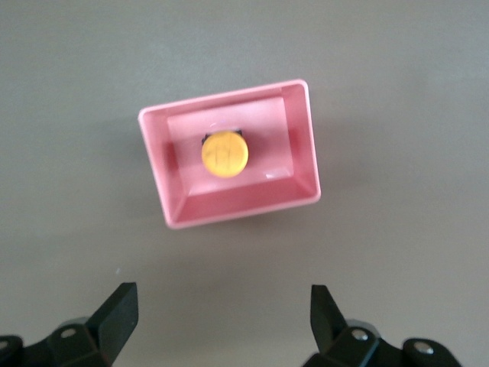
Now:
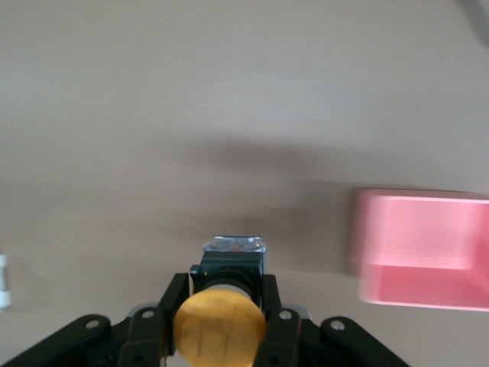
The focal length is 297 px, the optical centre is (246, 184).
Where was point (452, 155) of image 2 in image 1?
[240, 62]
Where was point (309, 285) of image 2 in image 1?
[142, 232]
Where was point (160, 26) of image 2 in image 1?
out of view
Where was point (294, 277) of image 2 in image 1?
[125, 228]
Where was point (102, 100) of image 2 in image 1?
out of view
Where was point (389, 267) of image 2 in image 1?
[212, 193]
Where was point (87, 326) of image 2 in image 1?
on the gripper
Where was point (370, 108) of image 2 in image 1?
[140, 30]
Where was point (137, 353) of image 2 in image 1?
on the gripper
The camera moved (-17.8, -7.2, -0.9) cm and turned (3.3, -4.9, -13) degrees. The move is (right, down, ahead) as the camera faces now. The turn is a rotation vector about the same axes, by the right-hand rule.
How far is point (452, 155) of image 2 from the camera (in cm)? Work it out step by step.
Match in image 1: (240, 62)
Lens distortion: small
With the camera's turn undone = (240, 62) rotated by (-3.3, 4.9, 13) degrees = (290, 85)
Disparity in x = 290 - 452 = -162 px
Pixels from centre = 290 - 246 = 44 px
Depth = (focal length * move right - pixels from centre * move ahead) / disparity = (297 * (-17.8) - 44 * (-0.9)) / (-162) = (-5286.6 - (-39.6)) / (-162) = -5247 / (-162) = 32.4 cm
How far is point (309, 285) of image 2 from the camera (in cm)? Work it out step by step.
Match in image 1: (142, 232)
Lens distortion: small
With the camera's turn undone = (142, 232) rotated by (-3.3, 4.9, 13) degrees = (159, 227)
Disparity in x = 159 - 309 = -150 px
Pixels from centre = 159 - 246 = -87 px
Depth = (focal length * move right - pixels from centre * move ahead) / disparity = (297 * (-17.8) - (-87) * (-0.9)) / (-150) = (-5286.6 - 78.3) / (-150) = -5364.9 / (-150) = 35.8 cm
